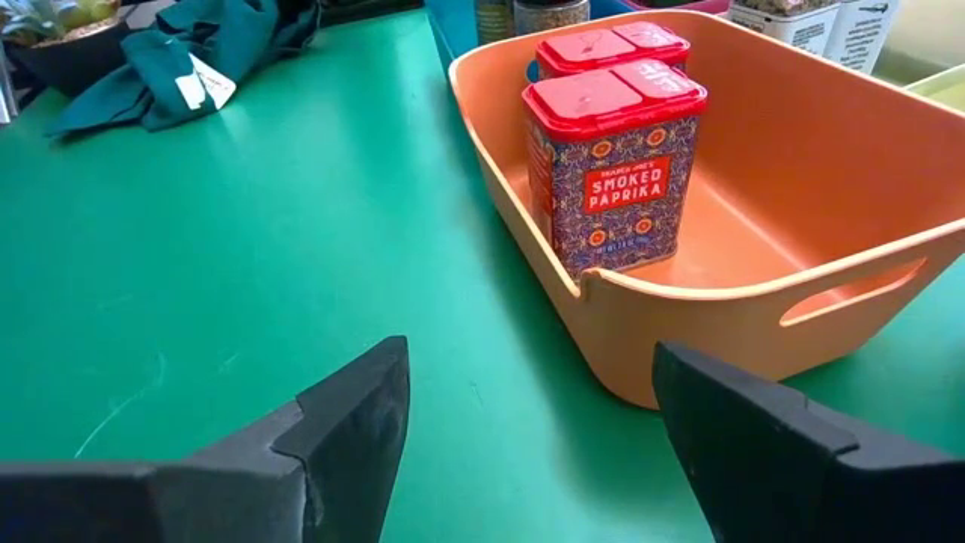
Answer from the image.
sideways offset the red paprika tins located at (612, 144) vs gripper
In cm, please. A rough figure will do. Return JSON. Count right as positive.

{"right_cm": 4}

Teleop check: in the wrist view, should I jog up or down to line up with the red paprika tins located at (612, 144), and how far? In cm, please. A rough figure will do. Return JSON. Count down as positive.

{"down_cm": -4}

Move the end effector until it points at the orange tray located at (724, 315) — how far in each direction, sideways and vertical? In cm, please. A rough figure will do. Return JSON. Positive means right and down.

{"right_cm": 5, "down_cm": 0}

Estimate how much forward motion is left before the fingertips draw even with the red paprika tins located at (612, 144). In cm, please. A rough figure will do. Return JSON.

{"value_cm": 10}

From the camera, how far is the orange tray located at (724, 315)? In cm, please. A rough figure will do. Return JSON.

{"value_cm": 12}

